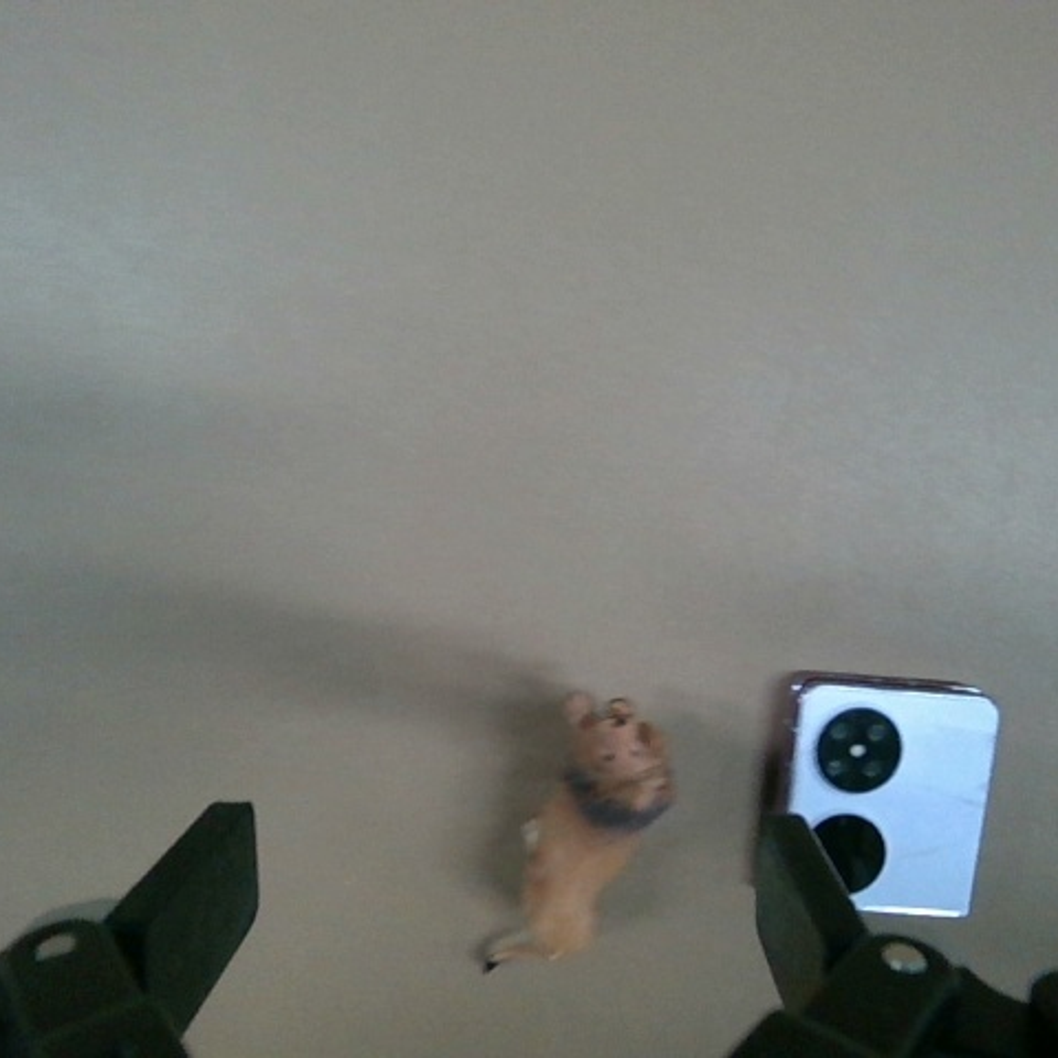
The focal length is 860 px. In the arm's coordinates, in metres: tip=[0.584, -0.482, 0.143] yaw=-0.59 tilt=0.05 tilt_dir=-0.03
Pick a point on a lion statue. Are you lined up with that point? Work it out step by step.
Lion statue: at (589, 827)
Spot straight below the gripper: (518, 684)
Error right in the picture ≈ 0.021 m
Error up in the picture ≈ -0.031 m
Picture right, in the arm's axes = (cos(yaw), sin(yaw)) = (cos(-0.59), sin(-0.59)) = (0.831, -0.556)
Picture up, in the arm's axes = (-sin(yaw), cos(yaw)) = (0.556, 0.831)
Move = error right · picture right + error up · picture up = 0.021 · (0.831, -0.556) + (-0.031) · (0.556, 0.831) = (0.000, -0.037) m
Target = tip + move = (0.584, -0.482) + (0.000, -0.037) = (0.584, -0.519) m
Distance to move = √(0.000² + (-0.037)²) = 0.037 m
Lined up (within 0.02 m)? 0.037 ≥ 0.02, so no
